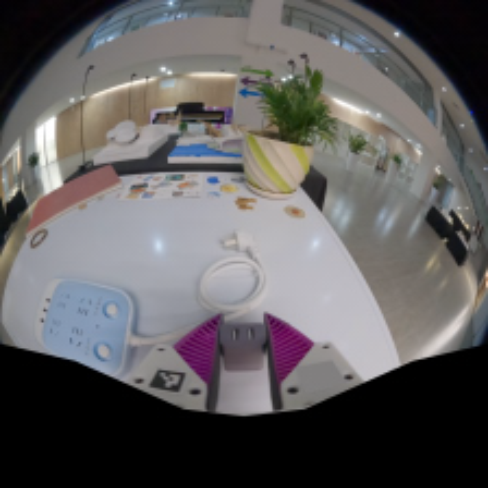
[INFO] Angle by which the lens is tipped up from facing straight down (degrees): 49
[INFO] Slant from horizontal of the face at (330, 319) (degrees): 0
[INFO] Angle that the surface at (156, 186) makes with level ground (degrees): 0
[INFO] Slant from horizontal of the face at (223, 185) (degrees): 0
